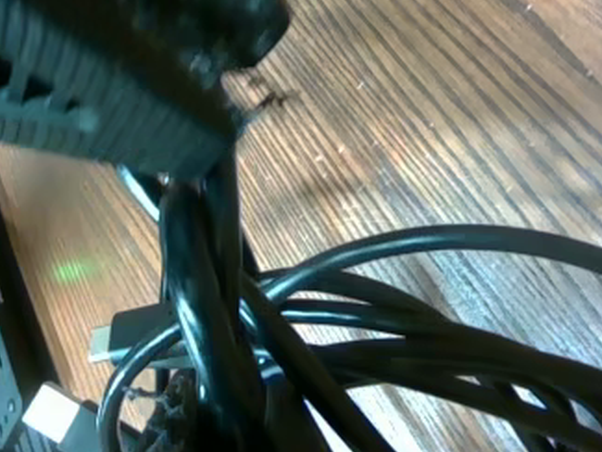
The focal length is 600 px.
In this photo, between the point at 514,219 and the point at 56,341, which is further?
the point at 56,341

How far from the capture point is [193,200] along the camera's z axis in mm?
78

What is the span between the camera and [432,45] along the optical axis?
0.181 m

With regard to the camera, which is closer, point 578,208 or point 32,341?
point 578,208

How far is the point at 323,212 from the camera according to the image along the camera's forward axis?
218mm

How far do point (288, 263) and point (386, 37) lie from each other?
91 millimetres

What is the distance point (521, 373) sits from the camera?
11.3 centimetres

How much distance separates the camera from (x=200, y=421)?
0.245ft

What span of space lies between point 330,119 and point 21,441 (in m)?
0.323

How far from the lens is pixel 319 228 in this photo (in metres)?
0.220

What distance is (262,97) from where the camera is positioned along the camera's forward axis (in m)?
0.233

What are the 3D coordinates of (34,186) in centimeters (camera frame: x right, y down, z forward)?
(-18.7, -2.8, 40.6)

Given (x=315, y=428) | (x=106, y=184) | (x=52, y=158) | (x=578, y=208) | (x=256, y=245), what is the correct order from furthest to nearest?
1. (x=52, y=158)
2. (x=106, y=184)
3. (x=256, y=245)
4. (x=578, y=208)
5. (x=315, y=428)

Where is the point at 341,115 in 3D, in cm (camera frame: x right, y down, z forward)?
(1.4, -3.8, 20.8)

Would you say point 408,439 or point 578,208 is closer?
point 578,208

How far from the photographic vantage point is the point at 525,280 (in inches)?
6.64

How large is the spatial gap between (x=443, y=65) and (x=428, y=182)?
3.5cm

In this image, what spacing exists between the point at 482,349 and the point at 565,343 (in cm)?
6.4

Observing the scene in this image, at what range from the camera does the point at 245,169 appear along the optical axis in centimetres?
24.6

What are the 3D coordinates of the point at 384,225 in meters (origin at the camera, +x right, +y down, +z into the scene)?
(0.027, -0.001, 0.199)

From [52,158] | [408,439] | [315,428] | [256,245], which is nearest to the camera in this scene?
[315,428]

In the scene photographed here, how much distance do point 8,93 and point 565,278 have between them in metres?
0.143

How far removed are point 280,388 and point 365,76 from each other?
0.136 meters
